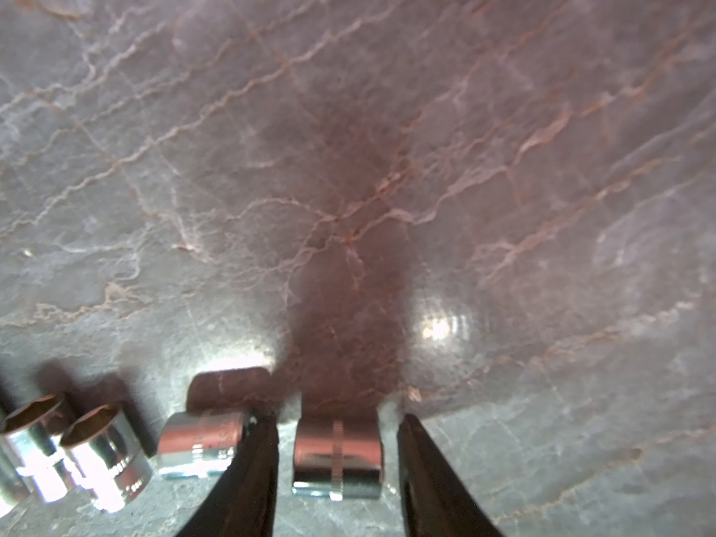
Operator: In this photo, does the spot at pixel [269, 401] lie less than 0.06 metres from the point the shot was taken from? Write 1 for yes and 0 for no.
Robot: 0
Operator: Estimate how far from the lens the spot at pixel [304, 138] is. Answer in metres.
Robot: Around 0.075 metres
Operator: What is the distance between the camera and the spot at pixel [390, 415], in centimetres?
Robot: Around 10.3 centimetres
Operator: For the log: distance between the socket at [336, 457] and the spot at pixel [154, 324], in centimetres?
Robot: Around 6.5 centimetres
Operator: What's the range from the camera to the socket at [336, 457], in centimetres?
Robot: Around 8.5 centimetres
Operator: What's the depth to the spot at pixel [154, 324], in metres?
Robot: Around 0.087 metres
